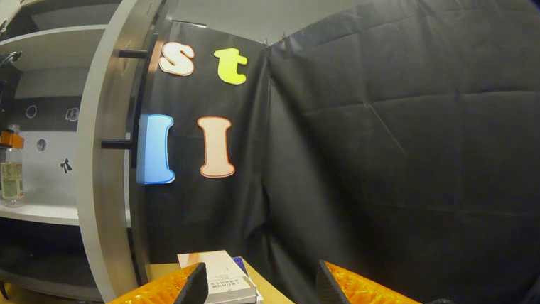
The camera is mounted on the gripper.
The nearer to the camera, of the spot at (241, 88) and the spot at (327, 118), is the spot at (327, 118).
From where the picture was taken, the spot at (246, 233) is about one hundred seven centimetres away.
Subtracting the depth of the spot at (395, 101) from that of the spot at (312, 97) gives thirty-one centimetres.
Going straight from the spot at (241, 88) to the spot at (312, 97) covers forty centimetres.
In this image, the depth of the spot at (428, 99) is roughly fifty-eight centimetres.
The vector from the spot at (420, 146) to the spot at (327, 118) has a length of forty-one centimetres.
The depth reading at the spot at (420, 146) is sixty centimetres.
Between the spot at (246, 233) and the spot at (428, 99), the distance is one hundred four centimetres.
